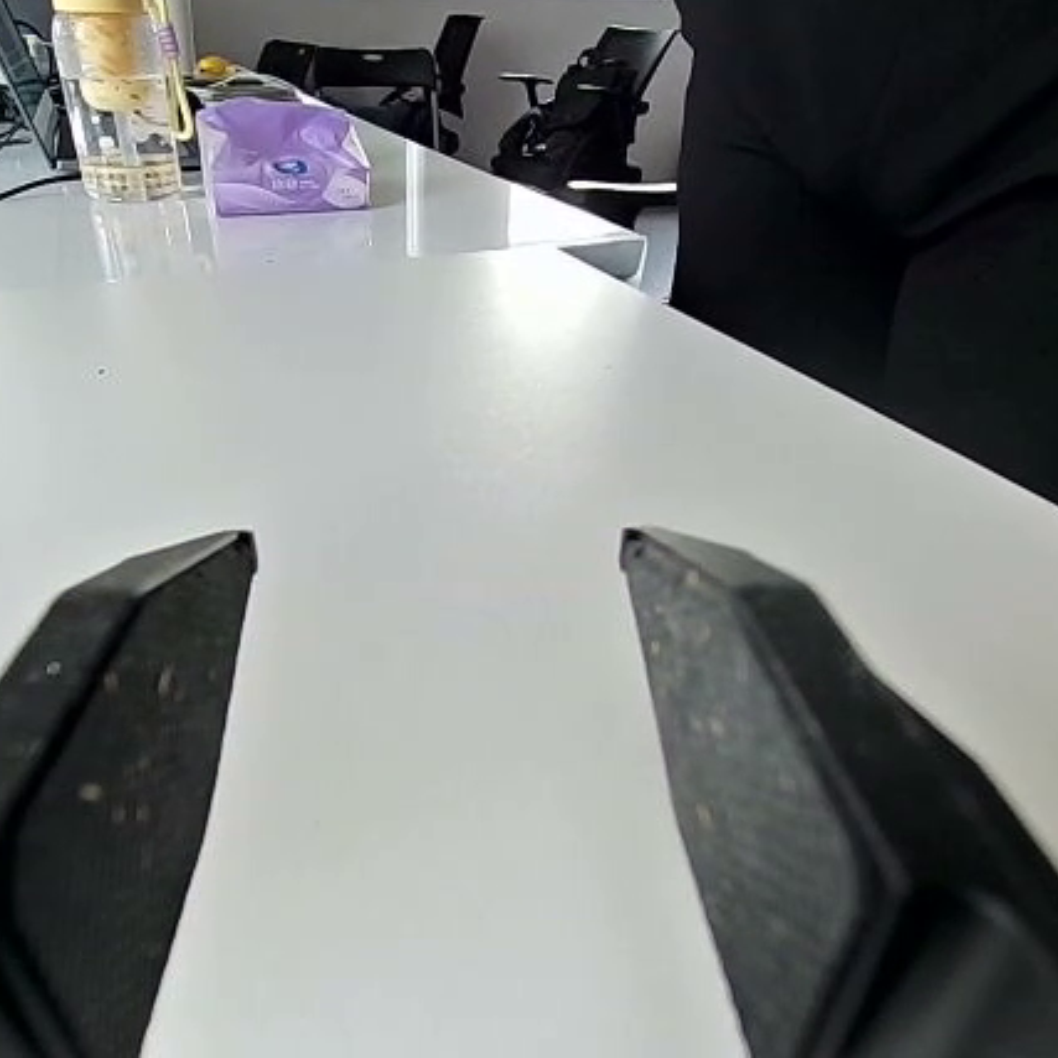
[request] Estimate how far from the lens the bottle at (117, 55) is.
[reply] 54.2 centimetres
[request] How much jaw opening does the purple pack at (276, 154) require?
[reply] 8.2 centimetres
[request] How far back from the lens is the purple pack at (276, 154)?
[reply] 55.8 centimetres
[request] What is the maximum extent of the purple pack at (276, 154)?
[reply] 11.9 centimetres
